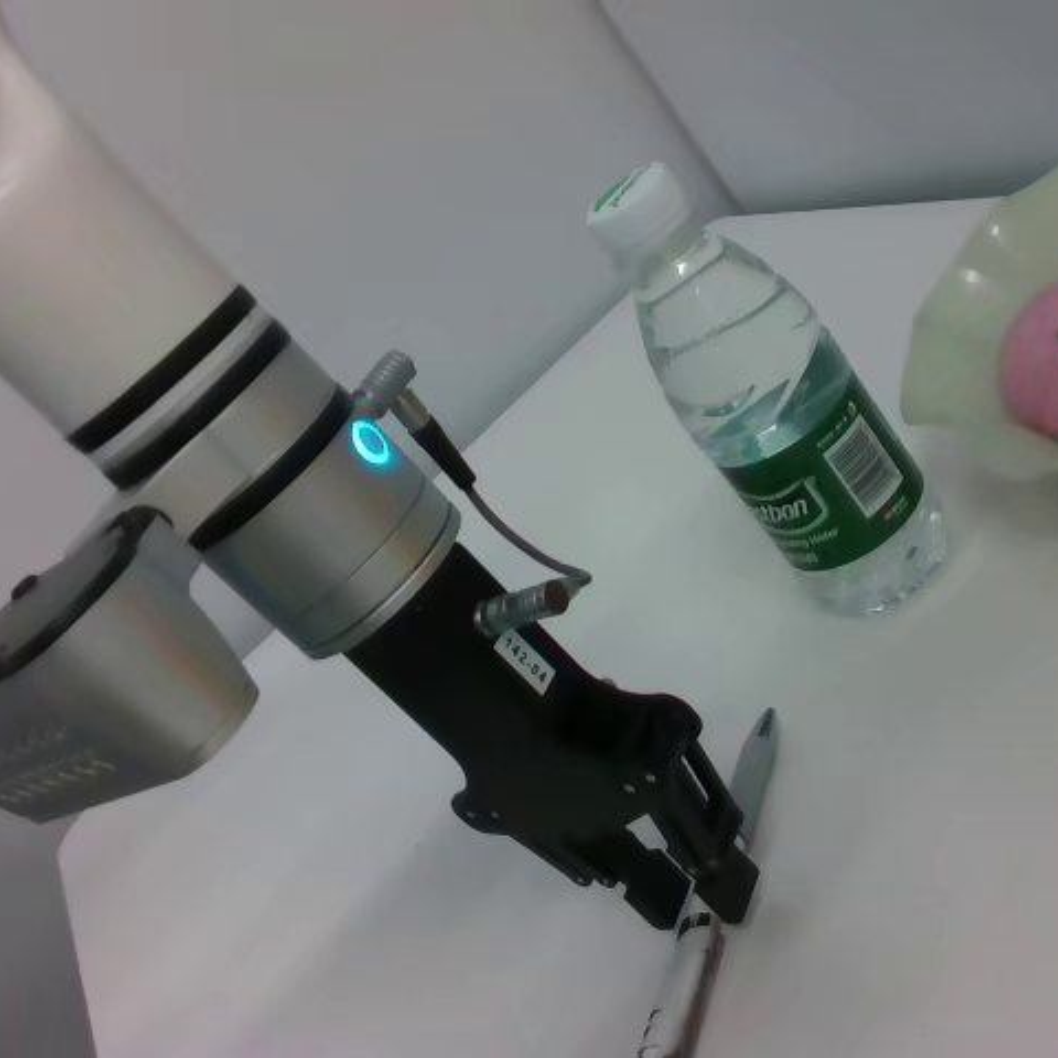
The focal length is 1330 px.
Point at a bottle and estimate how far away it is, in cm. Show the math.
Pixel: (792, 433)
Endpoints: (619, 181), (907, 598)
Size in pixels = √((907 − 619)² + (598 − 181)²) = 507 px
Real size ≈ 18.1 cm
Depth = focal length × real size ÷ size in pixels = 1330 × 18.1 ÷ 507 = 47.5 cm
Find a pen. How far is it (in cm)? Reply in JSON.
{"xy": [702, 940], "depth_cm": 41.4}
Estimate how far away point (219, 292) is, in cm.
32.4
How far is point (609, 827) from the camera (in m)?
0.385
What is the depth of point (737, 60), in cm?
81.1
